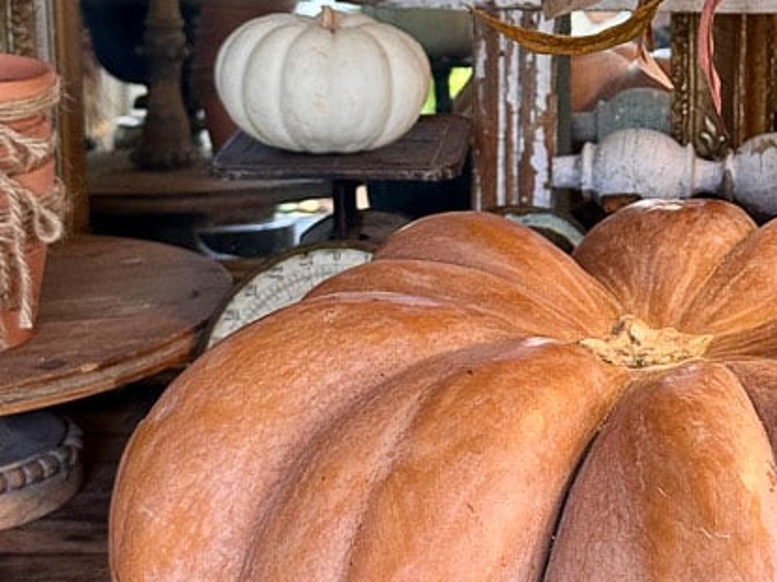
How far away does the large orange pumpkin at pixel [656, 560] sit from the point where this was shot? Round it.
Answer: Approx. 0.85 m.
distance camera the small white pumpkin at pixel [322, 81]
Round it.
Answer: Approx. 1.26 m.
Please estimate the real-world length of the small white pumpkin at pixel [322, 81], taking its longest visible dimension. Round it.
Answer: Approx. 0.12 m.
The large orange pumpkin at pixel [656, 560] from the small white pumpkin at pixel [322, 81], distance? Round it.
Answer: Approx. 0.48 m.
